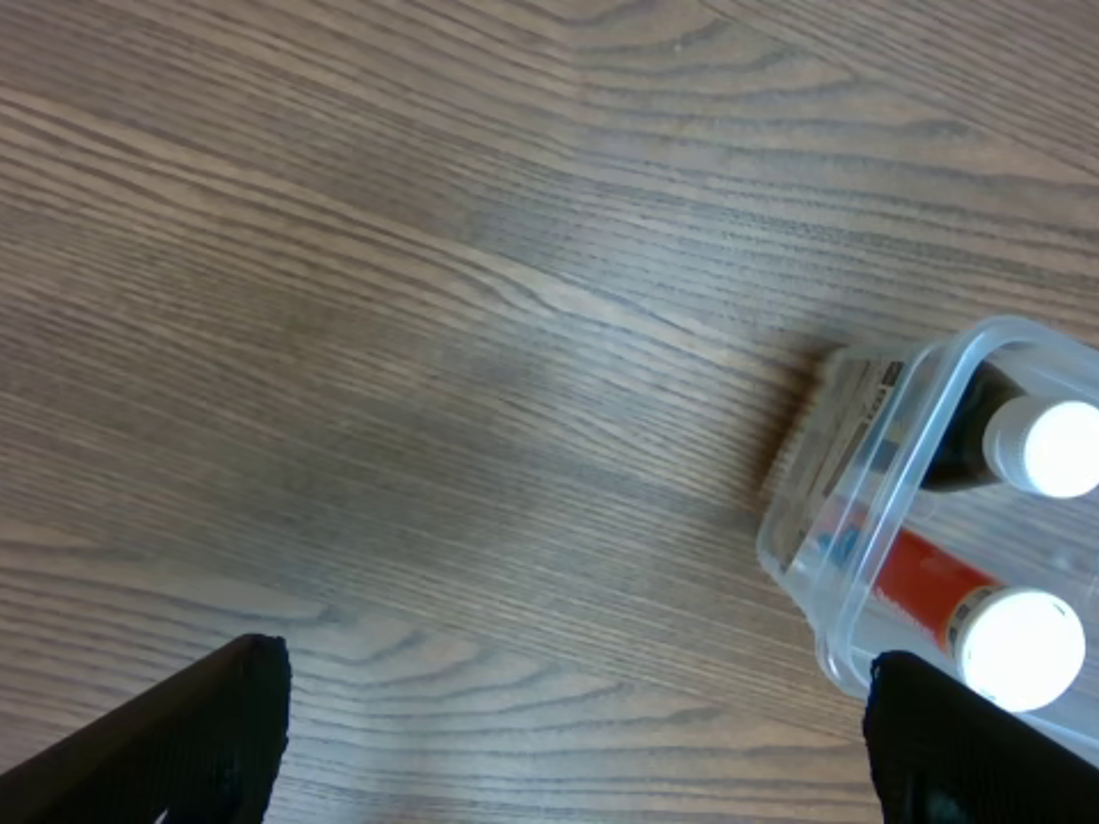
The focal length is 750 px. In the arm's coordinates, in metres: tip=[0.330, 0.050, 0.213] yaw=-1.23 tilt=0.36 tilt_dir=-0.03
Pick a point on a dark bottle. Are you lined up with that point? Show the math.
Dark bottle: pixel (1033, 442)
Going straight down, the gripper lands at: (500, 432)
Gap right in the image ≈ 0.154 m
Gap up in the image ≈ 0.011 m
Image right, in the arm's axes = (cos(yaw), sin(yaw)) = (cos(-1.23), sin(-1.23)) = (0.334, -0.942)
Image up, in the arm's axes = (-sin(yaw), cos(yaw)) = (0.942, 0.334)
Move = gap right × image right + gap up × image up = 0.154 × (0.334, -0.942) + 0.011 × (0.942, 0.334) = (0.062, -0.141) m
Goal = tip + move = (0.330, 0.050) + (0.062, -0.141) = (0.392, -0.091) m
Length of the move = √(0.062² + (-0.141)²) = 0.154 m
Lined up (within 0.02 m)? 0.154 ≥ 0.02, so no
